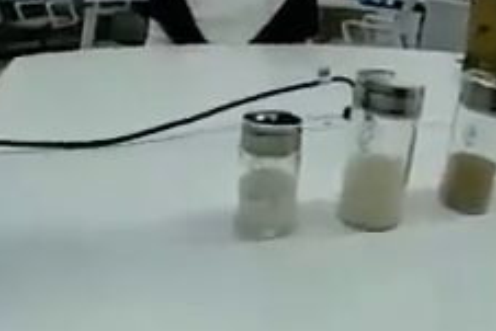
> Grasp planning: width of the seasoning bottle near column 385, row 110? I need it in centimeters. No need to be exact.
5 centimetres.
